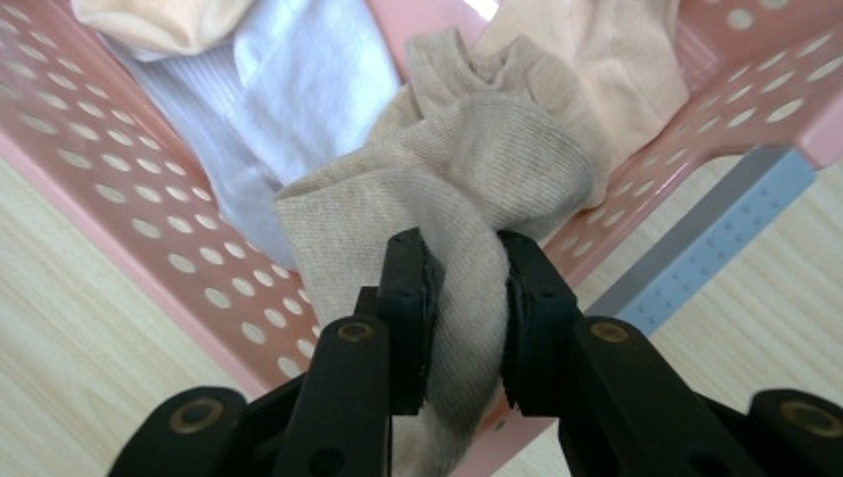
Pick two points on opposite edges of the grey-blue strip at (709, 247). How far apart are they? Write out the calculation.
Real size ~ 1.5 cm
Edges: (682, 219), (725, 263)
Apparent size = sqrt((725 - 682)**2 + (263 - 219)**2) = 62 px
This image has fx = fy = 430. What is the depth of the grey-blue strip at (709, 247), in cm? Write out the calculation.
Distance = focal length * real size / apparent size = 430 * 1.5 / 62 = 10.4 cm
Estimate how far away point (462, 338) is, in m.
0.081
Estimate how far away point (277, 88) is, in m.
0.161
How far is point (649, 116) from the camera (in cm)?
17.7
